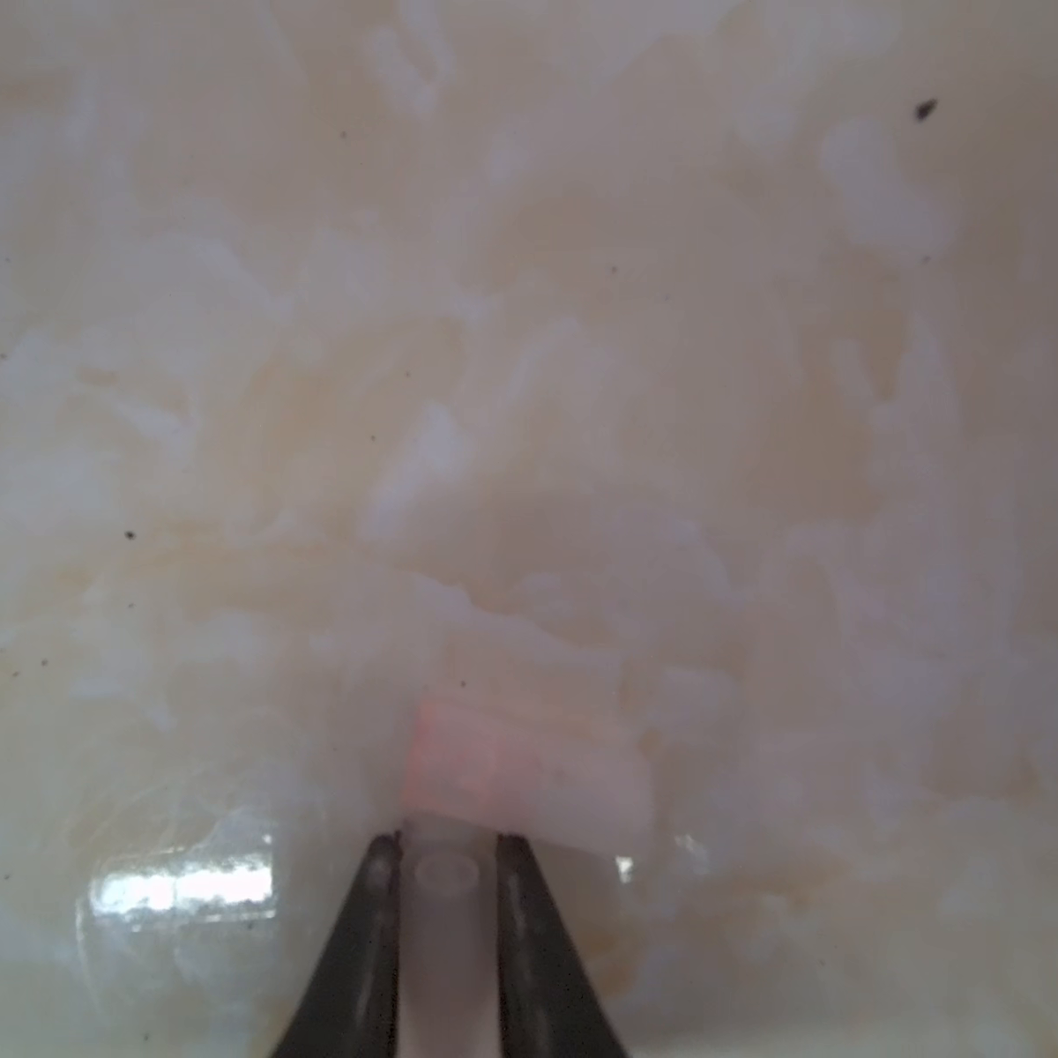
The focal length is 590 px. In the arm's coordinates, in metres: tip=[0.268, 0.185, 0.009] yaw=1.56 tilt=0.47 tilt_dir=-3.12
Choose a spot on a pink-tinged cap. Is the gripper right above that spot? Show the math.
Pink-tinged cap: at (518, 770)
Spot straight below the gripper: (438, 855)
Offset right in the image ≈ 0.013 m
Offset up in the image ≈ 0.013 m
Image right, in the arm's axes = (cos(yaw), sin(yaw)) = (cos(1.56), sin(1.56)) = (0.011, 1.000)
Image up, in the arm's axes = (-sin(yaw), cos(yaw)) = (-1.000, 0.011)
Move = offset right · image right + offset up · image up = 0.013 · (0.011, 1.000) + 0.013 · (-1.000, 0.011) = (-0.013, 0.013) m
New position = tip + move = (0.268, 0.185) + (-0.013, 0.013) = (0.255, 0.198) m
Distance to move = √((-0.013)² + 0.013²) = 0.018 m
Lined up (within 0.02 m)? 0.018 < 0.02, so yes
